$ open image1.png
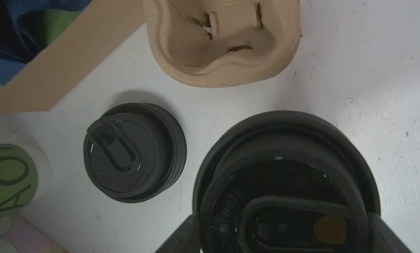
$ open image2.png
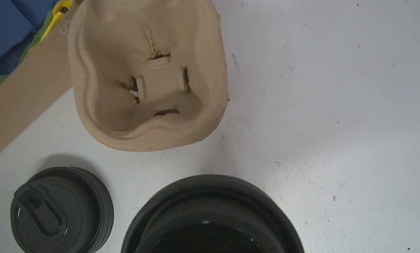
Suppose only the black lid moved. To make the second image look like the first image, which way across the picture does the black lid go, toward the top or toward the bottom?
Toward the top
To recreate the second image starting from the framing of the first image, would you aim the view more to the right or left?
Right
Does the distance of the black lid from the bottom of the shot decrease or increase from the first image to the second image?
Decrease
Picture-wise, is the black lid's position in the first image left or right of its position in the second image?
Right
